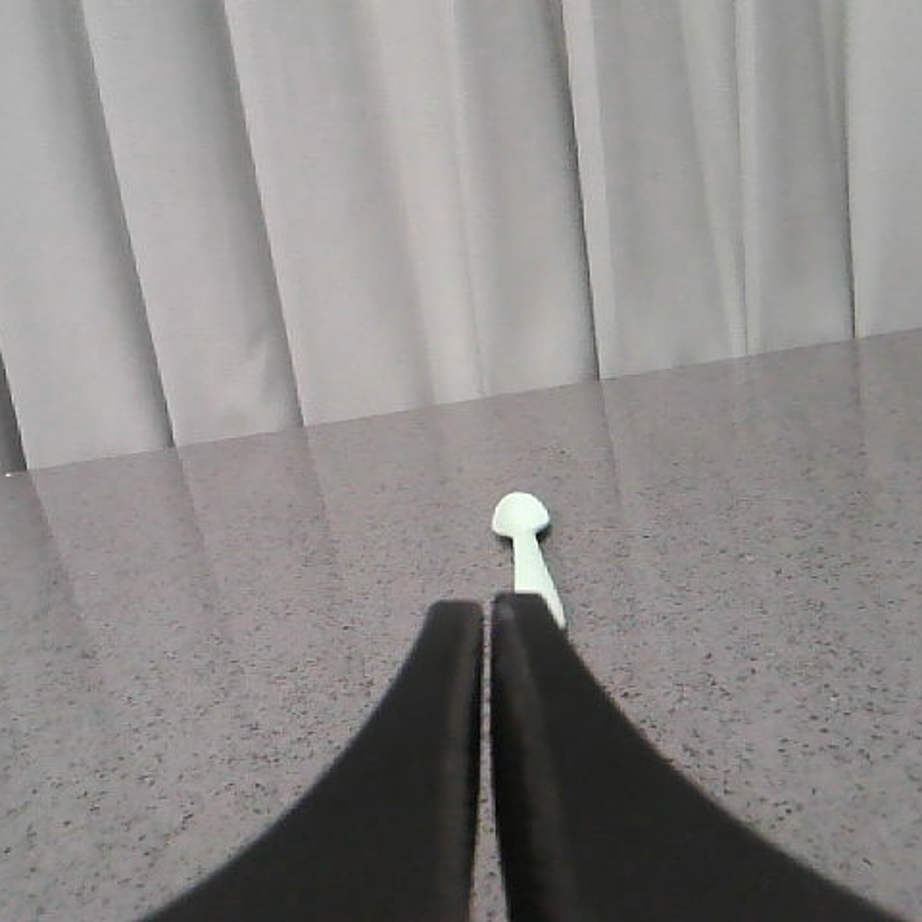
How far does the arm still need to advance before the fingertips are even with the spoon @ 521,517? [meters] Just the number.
0.369
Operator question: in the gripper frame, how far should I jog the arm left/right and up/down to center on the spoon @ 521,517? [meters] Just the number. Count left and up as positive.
(-0.029, -0.174)
